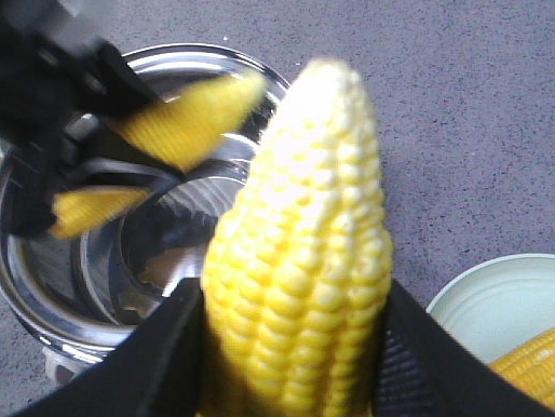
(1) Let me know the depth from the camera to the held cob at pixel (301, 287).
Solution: about 96 millimetres
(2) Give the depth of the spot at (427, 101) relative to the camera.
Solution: about 509 millimetres
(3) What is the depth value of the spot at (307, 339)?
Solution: about 98 millimetres
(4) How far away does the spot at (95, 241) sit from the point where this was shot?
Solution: about 435 millimetres
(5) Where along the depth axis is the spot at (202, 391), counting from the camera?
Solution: about 108 millimetres
